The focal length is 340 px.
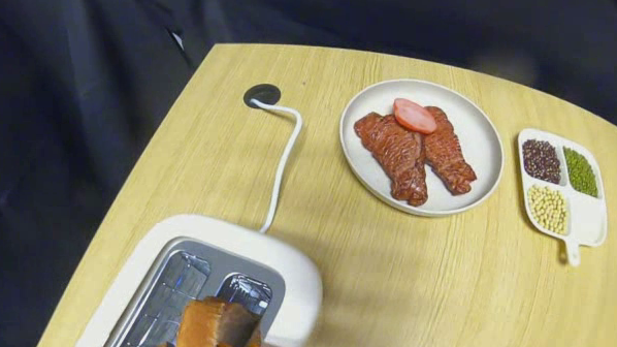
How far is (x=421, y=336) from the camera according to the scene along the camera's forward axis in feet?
0.936

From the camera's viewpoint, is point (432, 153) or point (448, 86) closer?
point (432, 153)

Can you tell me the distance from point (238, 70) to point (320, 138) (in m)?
0.219

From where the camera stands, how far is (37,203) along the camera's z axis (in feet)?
1.880

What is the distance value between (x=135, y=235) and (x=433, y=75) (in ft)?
1.663

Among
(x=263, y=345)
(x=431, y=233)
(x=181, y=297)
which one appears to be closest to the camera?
(x=263, y=345)

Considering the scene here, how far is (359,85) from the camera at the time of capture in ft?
1.589

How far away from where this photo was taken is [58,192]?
2.074 feet

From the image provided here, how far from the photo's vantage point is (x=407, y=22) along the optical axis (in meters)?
0.565

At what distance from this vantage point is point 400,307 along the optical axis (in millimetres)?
304

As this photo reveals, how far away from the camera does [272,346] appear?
147 millimetres

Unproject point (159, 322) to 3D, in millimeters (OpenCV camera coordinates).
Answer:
(-82, 100, 164)

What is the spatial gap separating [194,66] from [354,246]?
0.707 m

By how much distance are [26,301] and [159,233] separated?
711 mm

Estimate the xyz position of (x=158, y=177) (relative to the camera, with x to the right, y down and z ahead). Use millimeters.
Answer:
(-200, 3, 423)

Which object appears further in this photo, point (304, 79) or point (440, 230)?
point (304, 79)

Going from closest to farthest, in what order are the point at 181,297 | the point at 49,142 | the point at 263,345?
the point at 263,345
the point at 181,297
the point at 49,142

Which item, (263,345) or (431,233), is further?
(431,233)

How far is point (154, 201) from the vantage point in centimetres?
40.1

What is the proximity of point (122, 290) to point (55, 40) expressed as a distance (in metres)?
0.695

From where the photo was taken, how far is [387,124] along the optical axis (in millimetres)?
402

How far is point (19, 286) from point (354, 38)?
38.61 inches

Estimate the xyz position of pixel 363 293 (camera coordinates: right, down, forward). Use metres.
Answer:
(0.061, 0.131, 0.315)
